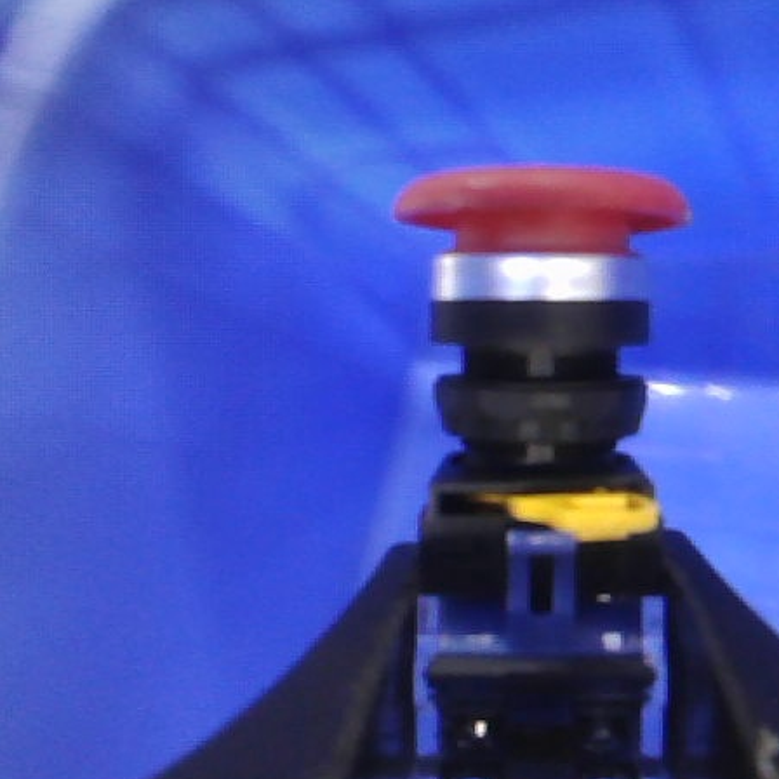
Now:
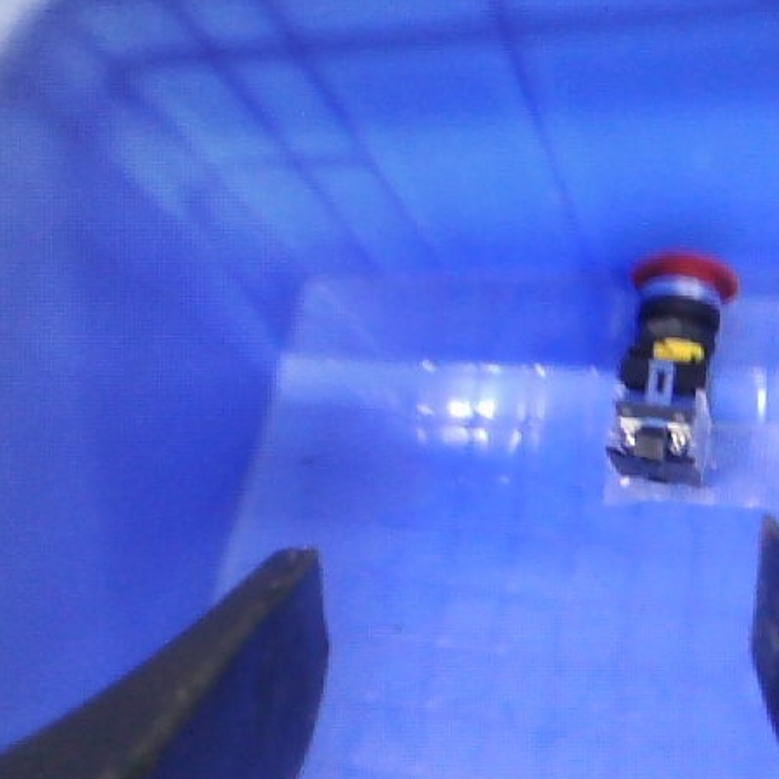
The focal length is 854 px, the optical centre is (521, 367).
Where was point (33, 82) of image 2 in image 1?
[96, 110]
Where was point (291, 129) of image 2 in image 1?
[401, 121]
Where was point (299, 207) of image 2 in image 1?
hidden
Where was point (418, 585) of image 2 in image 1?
hidden
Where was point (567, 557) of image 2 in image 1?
hidden
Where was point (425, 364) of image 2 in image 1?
hidden
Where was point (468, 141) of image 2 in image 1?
[619, 119]
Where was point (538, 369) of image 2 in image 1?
[714, 375]
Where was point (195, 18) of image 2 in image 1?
[270, 7]
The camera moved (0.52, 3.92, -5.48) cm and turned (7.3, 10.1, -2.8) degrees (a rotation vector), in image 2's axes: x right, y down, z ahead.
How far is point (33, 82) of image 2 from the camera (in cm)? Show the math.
In image 1: (96, 110)
Lens distortion: small
Without the rotation = (96, 110) rotated by (-7.3, -10.1, 2.8) degrees = (-81, 178)
Disparity in x = -81 - 33 = -114 px
Pixels from centre = -81 - 521 = -602 px
Depth = (focal length * move right - pixels from centre * move ahead) / disparity = (854 * 0.52 - (-602) * (-5.48)) / (-114) = (444.08 - 3298.96) / (-114) = -2854.88 / (-114) = 25.0 cm
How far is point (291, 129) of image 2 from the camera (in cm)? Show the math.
In image 1: (401, 121)
Lens distortion: small
Without the rotation = (401, 121) rotated by (-7.3, -10.1, 2.8) degrees = (258, 219)
Disparity in y = 219 - 129 = 90 px
Pixels from centre = 219 - 367 = -148 px
Depth = (focal length * move down - pixels from centre * move ahead) / disparity = (854 * 3.92 - (-148) * (-5.48)) / 90 = (3347.68 - 811.04) / 90 = 2536.64 / 90 = 28.2 cm
